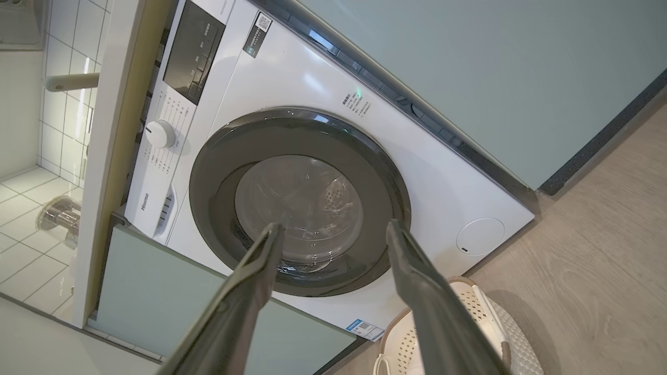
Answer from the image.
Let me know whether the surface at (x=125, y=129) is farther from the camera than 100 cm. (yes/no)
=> No
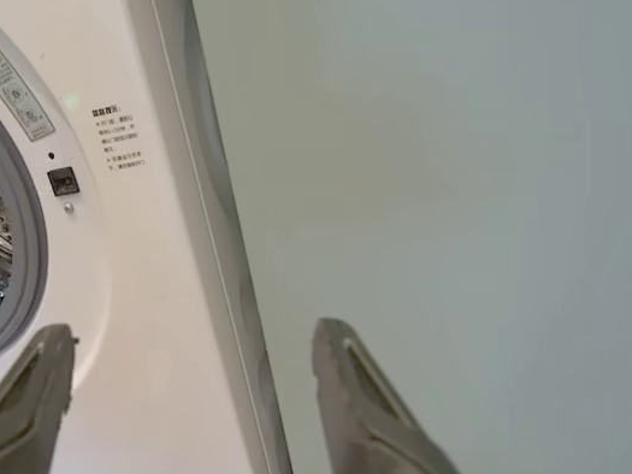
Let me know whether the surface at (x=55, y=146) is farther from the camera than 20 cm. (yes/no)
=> Yes
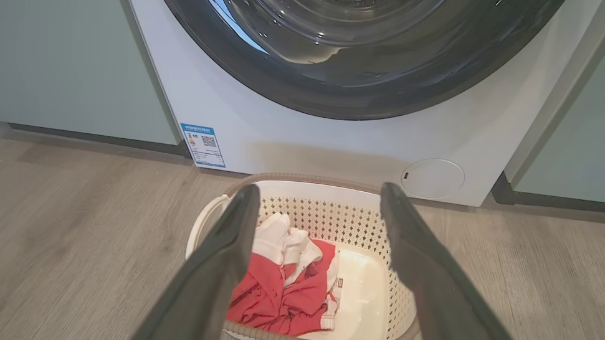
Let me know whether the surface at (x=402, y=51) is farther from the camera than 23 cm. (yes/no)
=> Yes
